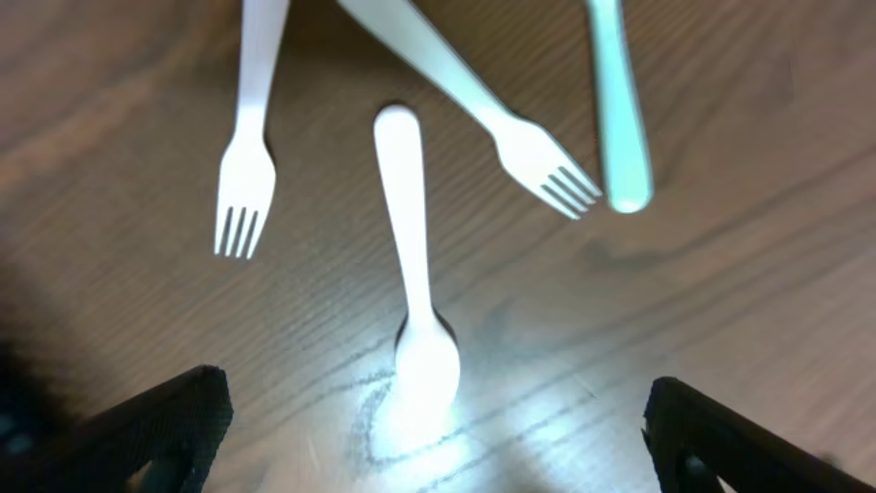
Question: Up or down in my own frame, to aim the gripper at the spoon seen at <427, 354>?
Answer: Down

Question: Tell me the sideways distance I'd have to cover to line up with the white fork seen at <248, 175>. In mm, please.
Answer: Left: 92 mm

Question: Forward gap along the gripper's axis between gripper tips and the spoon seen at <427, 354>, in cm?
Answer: Approximately 12.2 cm

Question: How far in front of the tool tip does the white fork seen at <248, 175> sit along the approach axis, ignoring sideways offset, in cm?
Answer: Approximately 14.0 cm

